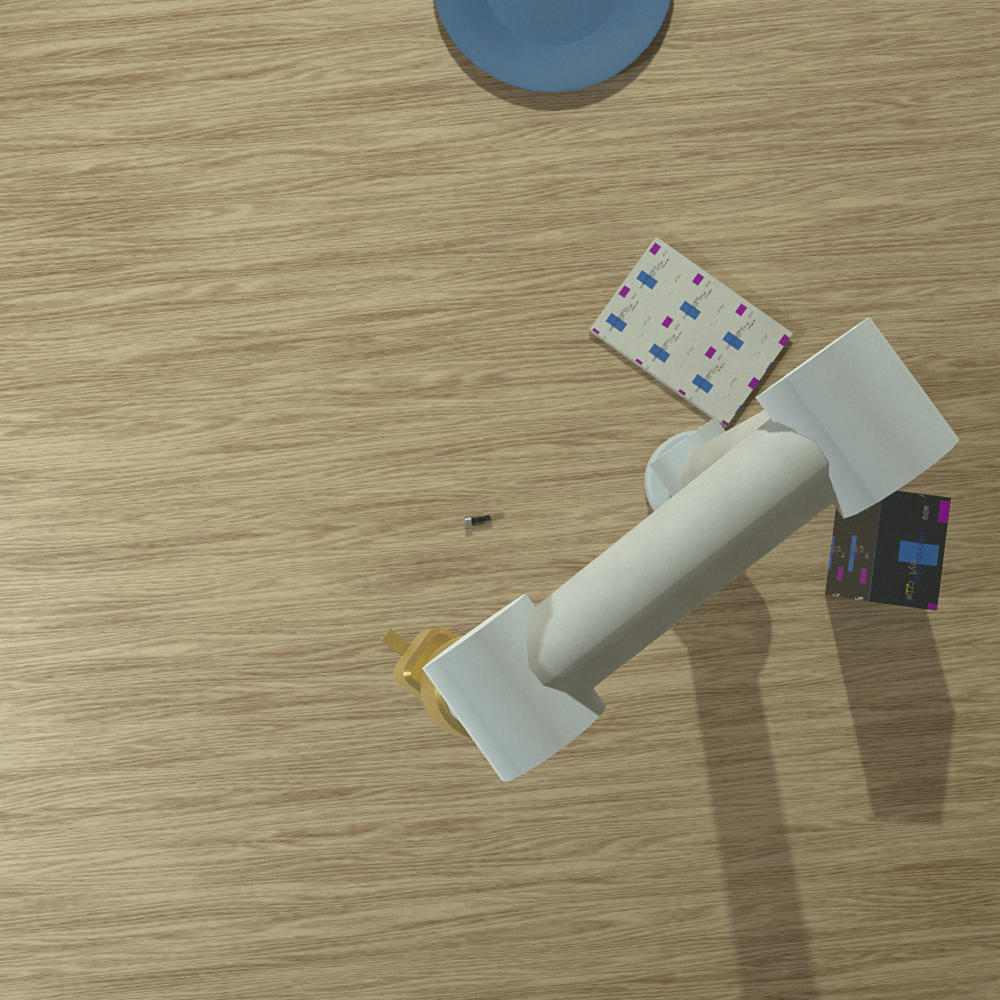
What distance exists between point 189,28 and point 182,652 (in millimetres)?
667

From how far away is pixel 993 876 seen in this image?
1.452 meters

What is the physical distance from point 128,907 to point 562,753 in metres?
0.484

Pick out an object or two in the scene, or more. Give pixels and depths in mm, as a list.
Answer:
- box [891,551]: 1282 mm

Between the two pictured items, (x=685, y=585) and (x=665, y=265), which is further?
(x=665, y=265)

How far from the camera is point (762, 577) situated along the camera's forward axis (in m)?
1.465

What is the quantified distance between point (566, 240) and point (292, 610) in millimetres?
488

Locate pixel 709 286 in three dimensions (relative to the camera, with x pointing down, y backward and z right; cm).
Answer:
(-22.5, -146.6, 22.1)

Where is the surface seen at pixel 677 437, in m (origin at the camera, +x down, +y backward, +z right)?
(-0.065, -1.437, 0.183)

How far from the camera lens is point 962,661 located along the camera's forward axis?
1459 millimetres

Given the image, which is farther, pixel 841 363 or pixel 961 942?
pixel 961 942

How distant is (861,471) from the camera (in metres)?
0.772

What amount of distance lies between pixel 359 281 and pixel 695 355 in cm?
36.5

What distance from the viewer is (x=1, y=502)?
4.849ft

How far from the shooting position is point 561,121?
58.39 inches

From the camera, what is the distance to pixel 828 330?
1472 millimetres

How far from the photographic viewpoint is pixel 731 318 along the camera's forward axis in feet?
4.805
